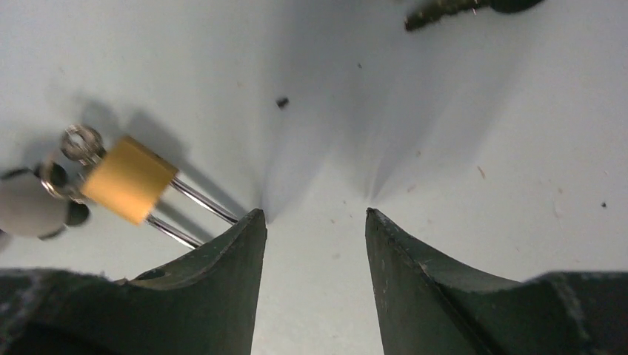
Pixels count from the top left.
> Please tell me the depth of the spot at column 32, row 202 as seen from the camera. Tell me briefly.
The camera is separated from the spot at column 32, row 202 by 4.8 in.
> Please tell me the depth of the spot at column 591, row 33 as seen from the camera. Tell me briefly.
The camera is separated from the spot at column 591, row 33 by 5.8 in.
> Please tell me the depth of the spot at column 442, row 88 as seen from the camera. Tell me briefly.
The camera is separated from the spot at column 442, row 88 by 5.7 in.
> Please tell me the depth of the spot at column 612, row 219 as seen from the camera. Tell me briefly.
The camera is separated from the spot at column 612, row 219 by 7.1 in.
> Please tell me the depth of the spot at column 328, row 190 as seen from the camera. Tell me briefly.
The camera is separated from the spot at column 328, row 190 by 6.0 in.
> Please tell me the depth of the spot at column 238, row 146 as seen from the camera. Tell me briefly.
The camera is separated from the spot at column 238, row 146 by 5.5 in.
